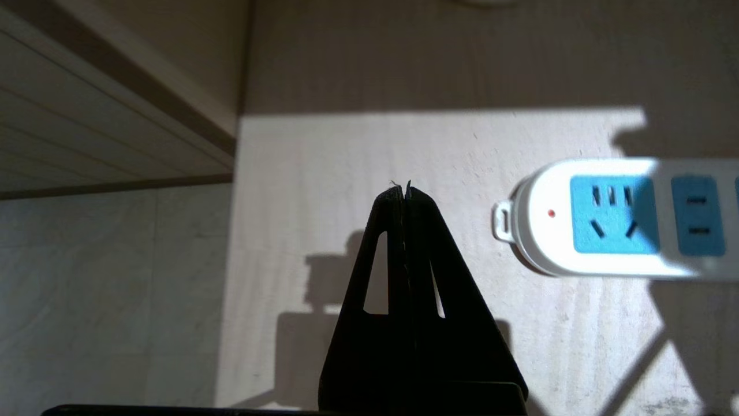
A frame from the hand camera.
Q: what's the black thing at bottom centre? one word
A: Gripper
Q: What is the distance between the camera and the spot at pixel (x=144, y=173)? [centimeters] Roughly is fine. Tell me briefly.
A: Somewhere near 83 centimetres.
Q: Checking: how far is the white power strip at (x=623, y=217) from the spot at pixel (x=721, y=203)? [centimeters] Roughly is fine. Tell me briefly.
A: Somewhere around 4 centimetres.
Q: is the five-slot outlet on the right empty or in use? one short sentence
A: The five-slot outlet is empty.
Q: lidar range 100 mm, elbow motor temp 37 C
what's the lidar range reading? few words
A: 100 mm
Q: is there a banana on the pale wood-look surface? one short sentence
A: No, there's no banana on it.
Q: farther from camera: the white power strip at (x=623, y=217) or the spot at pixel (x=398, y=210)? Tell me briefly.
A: The white power strip at (x=623, y=217).
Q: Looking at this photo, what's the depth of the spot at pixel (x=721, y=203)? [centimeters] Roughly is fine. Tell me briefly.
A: 16 centimetres or so.
